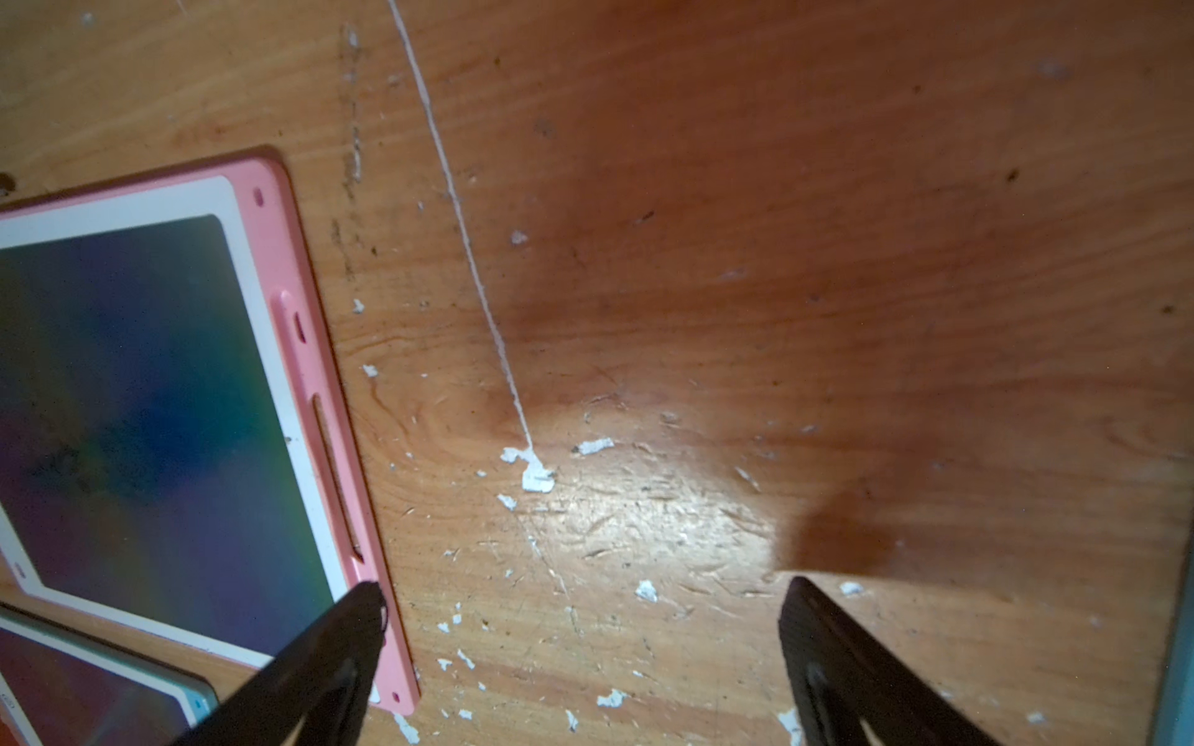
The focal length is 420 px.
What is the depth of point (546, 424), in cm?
11.4
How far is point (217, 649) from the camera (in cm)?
20.7
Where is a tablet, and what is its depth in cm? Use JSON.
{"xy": [188, 516], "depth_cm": 17.9}
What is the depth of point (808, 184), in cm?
8.1
